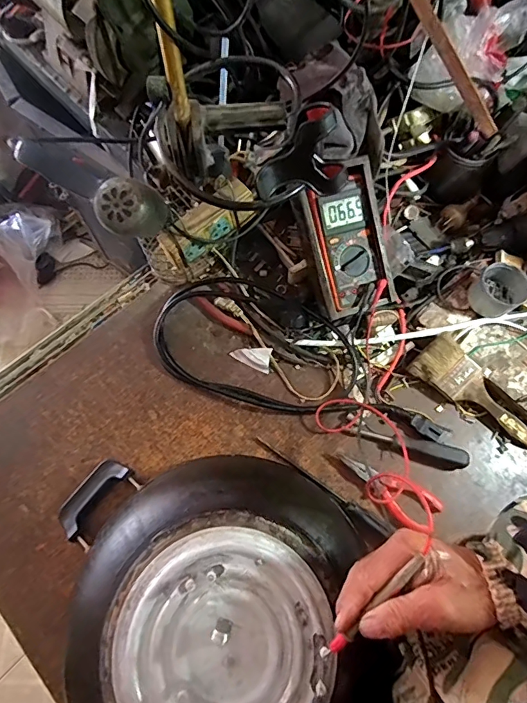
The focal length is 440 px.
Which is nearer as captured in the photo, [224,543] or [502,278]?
[224,543]

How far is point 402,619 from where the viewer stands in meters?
0.332

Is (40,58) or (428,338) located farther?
(40,58)

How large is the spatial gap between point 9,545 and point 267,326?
431 mm

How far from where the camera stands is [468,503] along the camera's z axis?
1.906 feet

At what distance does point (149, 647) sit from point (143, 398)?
308mm

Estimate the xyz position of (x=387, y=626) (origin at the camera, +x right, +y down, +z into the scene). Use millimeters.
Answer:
(95, 209, 335)

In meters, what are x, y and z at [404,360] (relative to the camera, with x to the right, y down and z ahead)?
(0.204, 0.013, 0.637)

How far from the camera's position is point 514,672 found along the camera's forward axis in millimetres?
329

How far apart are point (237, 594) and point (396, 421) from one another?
1.031 feet

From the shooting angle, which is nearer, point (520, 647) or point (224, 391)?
point (520, 647)

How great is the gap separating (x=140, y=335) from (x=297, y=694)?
46.6 centimetres

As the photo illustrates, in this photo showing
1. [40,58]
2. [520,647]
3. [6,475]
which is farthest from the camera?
[40,58]

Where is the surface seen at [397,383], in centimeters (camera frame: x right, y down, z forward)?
(19.1, 4.6, 62.8)

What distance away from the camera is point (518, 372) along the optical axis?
609 millimetres

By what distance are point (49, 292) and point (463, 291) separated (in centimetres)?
140.6

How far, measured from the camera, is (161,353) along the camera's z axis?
63.4 cm

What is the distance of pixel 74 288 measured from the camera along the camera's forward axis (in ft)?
5.259

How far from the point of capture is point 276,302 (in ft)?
2.142

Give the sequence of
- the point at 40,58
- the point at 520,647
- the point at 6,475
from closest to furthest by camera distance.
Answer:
the point at 520,647 → the point at 6,475 → the point at 40,58

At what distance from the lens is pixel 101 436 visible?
596mm

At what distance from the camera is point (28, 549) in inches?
21.31

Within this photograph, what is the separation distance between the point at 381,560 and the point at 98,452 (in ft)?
1.287
